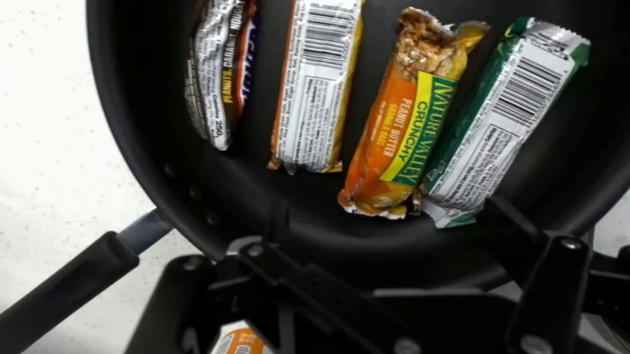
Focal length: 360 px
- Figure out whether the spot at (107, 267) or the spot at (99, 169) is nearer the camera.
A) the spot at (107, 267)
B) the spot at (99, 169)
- A
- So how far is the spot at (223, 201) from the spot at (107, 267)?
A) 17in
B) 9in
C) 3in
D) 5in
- C
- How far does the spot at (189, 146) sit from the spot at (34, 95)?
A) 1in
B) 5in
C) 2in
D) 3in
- B
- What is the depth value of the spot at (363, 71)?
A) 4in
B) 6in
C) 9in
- C
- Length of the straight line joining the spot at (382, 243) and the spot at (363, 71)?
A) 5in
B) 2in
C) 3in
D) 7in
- A
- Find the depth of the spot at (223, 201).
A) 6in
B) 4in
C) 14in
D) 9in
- D
